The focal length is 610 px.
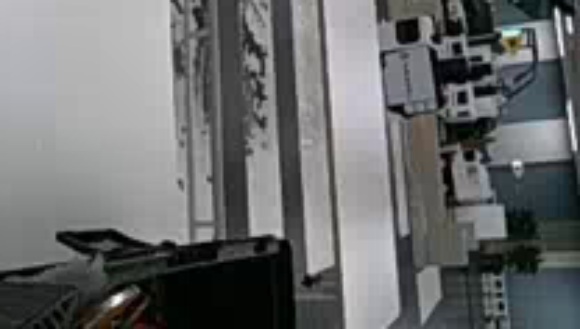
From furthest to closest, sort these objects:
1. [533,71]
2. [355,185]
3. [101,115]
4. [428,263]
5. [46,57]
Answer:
1. [533,71]
2. [428,263]
3. [355,185]
4. [101,115]
5. [46,57]

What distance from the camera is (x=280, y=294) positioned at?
566mm

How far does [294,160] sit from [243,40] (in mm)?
773

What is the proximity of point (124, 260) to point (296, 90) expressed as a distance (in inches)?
119.02

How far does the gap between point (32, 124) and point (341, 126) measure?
947 millimetres

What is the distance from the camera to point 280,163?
3.044 metres

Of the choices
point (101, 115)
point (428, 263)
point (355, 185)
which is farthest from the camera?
point (428, 263)

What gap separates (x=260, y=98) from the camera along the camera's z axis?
2.865 metres

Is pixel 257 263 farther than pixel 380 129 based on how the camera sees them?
No

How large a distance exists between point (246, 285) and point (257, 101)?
2279 mm

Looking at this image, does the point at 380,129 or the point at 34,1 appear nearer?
the point at 34,1

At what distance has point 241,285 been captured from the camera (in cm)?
57.5

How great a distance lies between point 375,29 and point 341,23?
393 millimetres

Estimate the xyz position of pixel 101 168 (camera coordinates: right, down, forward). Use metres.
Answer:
(-0.170, 0.003, 0.555)

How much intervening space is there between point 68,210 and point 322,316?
9.954ft

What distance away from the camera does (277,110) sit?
3042 mm

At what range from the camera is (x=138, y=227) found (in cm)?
59.9

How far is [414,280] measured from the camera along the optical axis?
6311mm

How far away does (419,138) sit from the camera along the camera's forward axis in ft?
22.972

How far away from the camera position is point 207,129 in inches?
93.10

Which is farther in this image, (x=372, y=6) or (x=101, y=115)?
(x=372, y=6)

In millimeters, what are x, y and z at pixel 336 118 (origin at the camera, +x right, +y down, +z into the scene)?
(100, -102, 1318)

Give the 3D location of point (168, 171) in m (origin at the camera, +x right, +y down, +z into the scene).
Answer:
(-0.131, 0.006, 0.661)
